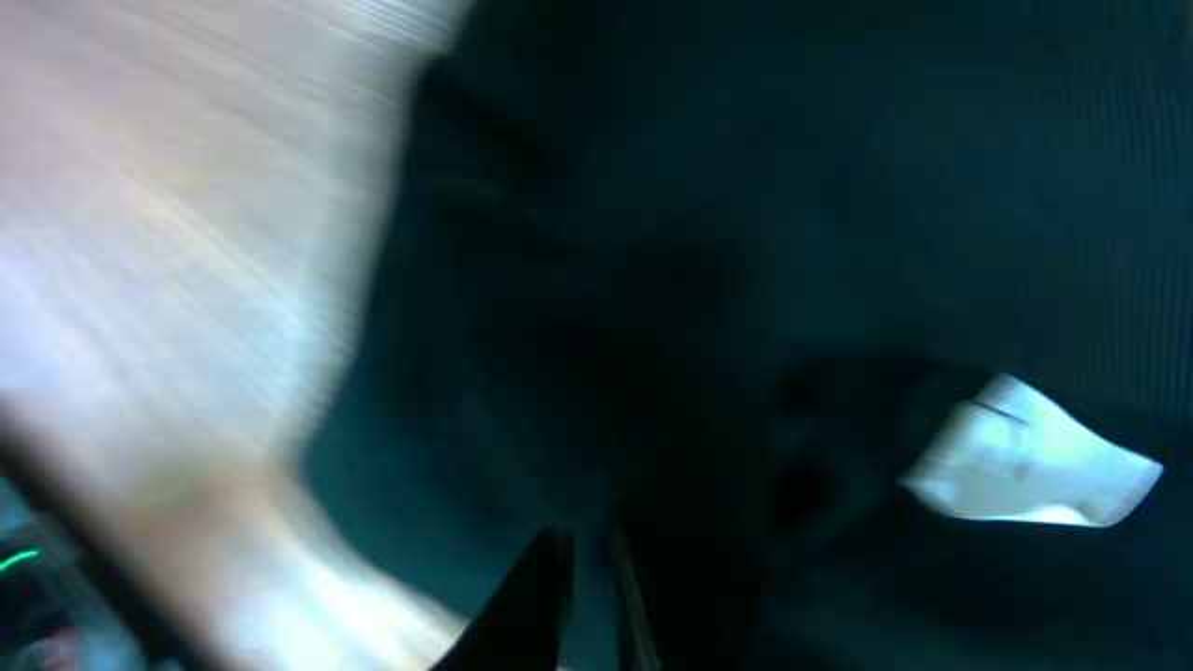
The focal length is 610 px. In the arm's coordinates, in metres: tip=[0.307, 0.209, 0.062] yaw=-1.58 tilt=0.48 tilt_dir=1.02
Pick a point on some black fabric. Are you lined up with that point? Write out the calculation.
Black fabric: at (772, 213)
Going straight down, the gripper lands at: (697, 427)
Gap right in the picture ~ 0.015 m
Gap up in the picture ~ 0.054 m
Picture right, in the arm's axes = (cos(yaw), sin(yaw)) = (cos(-1.58), sin(-1.58)) = (-0.009, -1.000)
Picture up, in the arm's axes = (-sin(yaw), cos(yaw)) = (1.000, -0.009)
Move = gap right * picture right + gap up * picture up = 0.015 * (-0.009, -1.000) + 0.054 * (1.000, -0.009) = (0.054, -0.015) m
Goal = tip + move = (0.307, 0.209) + (0.054, -0.015) = (0.361, 0.194) m
Length of the move = sqrt(0.054**2 + (-0.015)**2) = 0.056 m
Lined up (within 0.02 m)? 0.056 >= 0.02, so no
